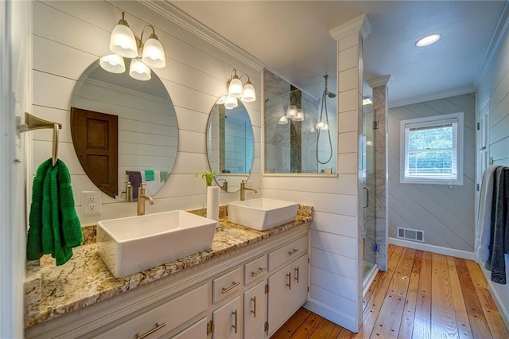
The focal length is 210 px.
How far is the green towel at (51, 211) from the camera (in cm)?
75.2
